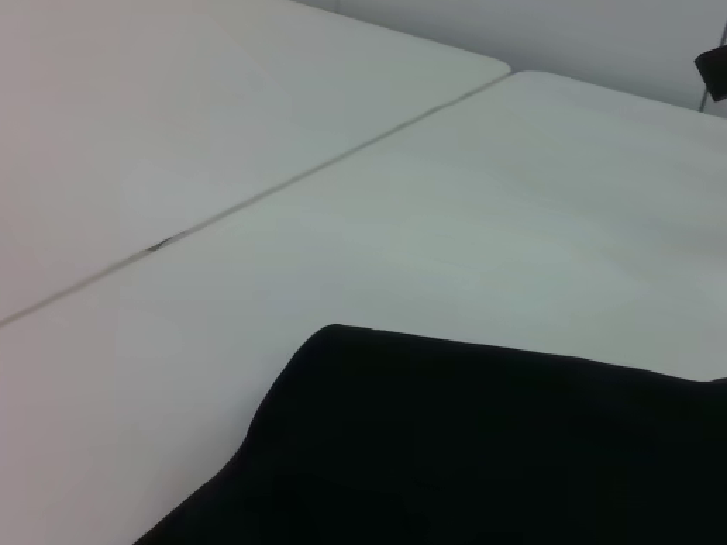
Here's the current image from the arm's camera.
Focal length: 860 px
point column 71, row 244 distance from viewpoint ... 43.2 centimetres
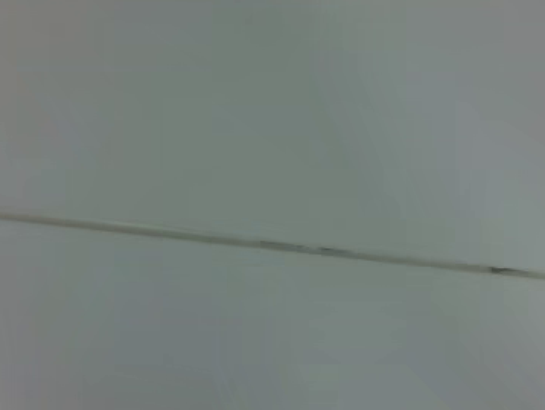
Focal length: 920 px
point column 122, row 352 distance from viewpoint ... 27.6 centimetres
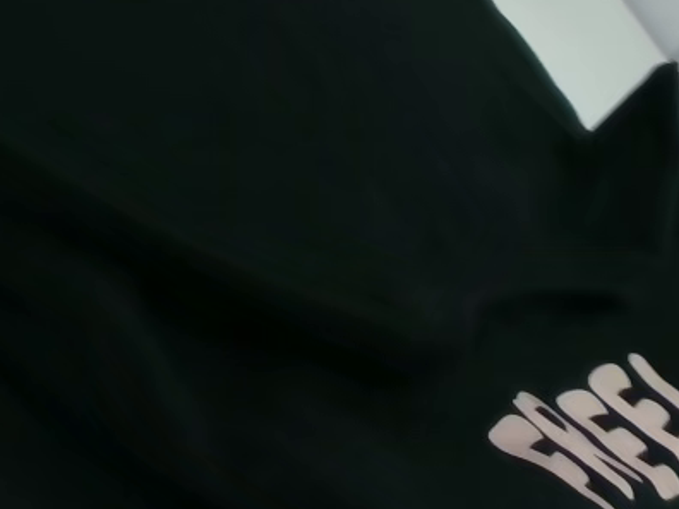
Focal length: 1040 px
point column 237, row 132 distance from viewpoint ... 35.8 centimetres
